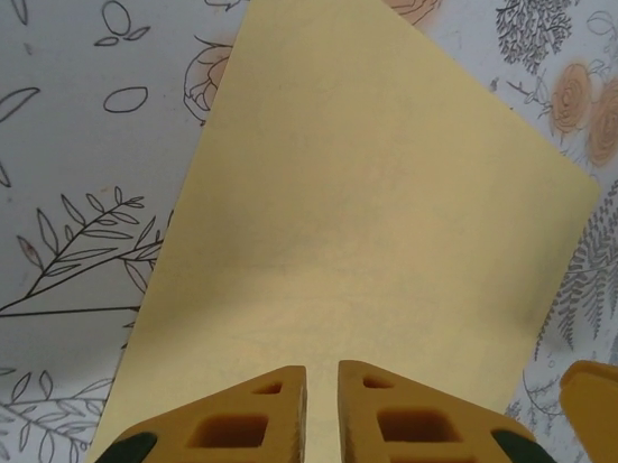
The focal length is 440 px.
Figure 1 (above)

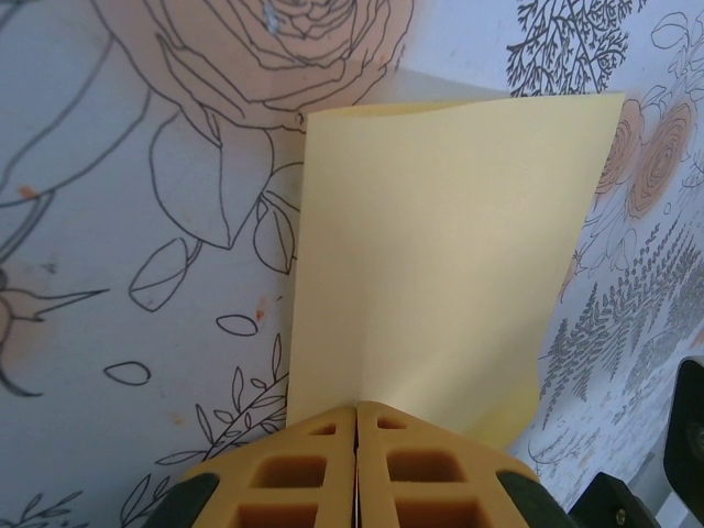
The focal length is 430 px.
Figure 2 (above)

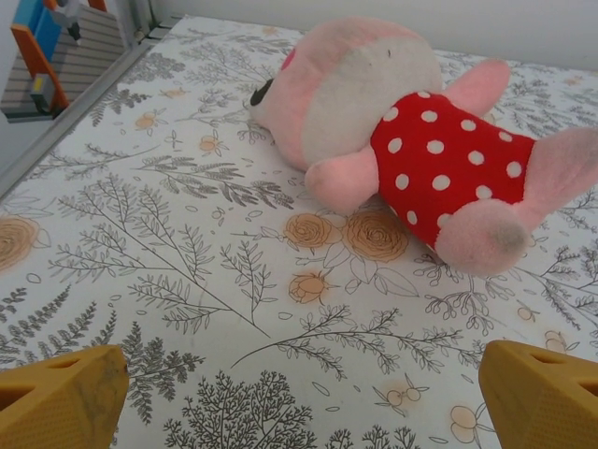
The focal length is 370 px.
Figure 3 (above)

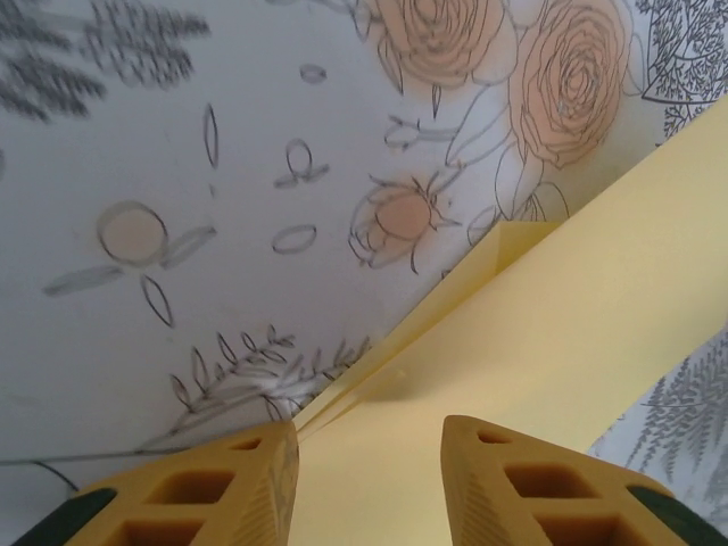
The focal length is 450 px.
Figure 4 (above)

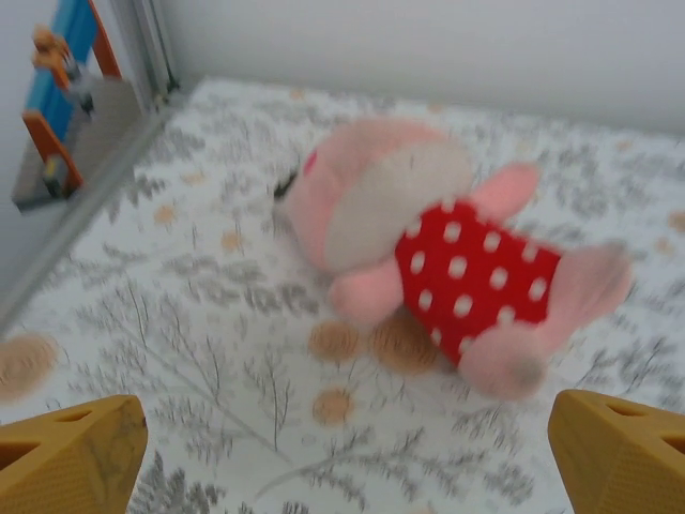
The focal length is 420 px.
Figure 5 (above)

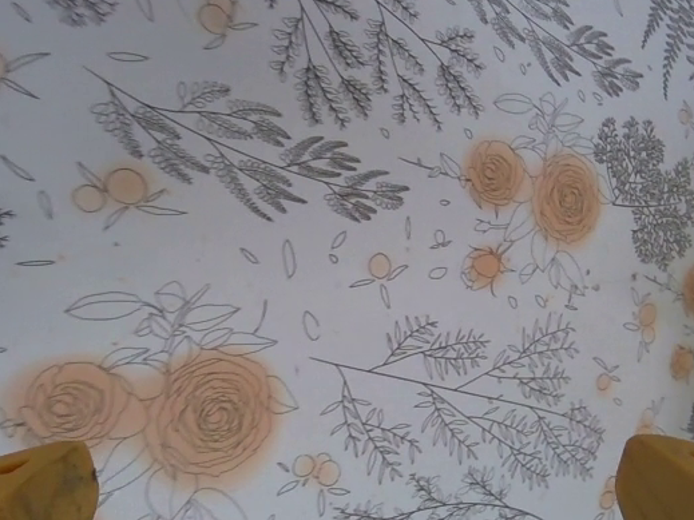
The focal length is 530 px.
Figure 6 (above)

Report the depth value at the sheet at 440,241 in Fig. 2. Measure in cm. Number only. 9
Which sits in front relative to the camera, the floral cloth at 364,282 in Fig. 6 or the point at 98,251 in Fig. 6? point at 98,251 in Fig. 6
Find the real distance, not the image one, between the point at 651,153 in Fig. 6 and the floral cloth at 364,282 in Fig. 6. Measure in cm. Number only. 17
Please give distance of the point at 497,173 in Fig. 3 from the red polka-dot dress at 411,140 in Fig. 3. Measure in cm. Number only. 4
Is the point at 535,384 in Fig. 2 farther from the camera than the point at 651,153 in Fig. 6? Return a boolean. False
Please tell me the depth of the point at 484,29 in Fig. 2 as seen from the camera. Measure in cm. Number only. 7
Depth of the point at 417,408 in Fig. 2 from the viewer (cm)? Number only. 11
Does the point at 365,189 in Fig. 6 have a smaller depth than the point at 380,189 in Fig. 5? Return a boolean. True
